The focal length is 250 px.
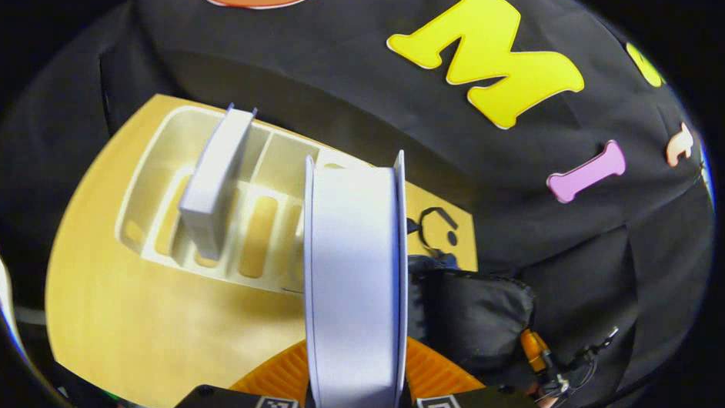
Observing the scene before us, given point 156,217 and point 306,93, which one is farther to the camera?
point 306,93

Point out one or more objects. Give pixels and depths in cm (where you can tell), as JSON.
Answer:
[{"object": "wooden desk", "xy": [131, 325]}, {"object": "cream bookshelf", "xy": [270, 165], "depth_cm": 39.9}, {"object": "white book", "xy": [355, 293], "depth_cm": 9.3}, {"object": "schoolbag", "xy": [476, 309], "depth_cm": 41.2}]

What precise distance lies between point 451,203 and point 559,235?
423 mm

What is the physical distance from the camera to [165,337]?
241 millimetres

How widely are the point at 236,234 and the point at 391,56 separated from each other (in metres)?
0.465

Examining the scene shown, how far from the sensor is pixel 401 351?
84 millimetres

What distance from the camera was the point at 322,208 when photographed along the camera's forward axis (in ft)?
0.342

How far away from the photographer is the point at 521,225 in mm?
717

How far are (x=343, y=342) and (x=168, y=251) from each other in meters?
0.400

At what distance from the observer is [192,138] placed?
31.8 cm

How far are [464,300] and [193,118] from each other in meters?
0.611

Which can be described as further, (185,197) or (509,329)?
(509,329)

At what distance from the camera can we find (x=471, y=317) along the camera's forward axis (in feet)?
1.339

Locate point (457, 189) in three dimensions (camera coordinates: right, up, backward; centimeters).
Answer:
(29.9, 5.7, -73.1)

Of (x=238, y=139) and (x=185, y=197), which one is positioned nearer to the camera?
(x=185, y=197)

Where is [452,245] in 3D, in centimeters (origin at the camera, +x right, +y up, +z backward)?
(29.4, -14.8, -74.1)

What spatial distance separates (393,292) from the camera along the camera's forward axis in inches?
3.72

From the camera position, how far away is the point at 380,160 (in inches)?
26.10
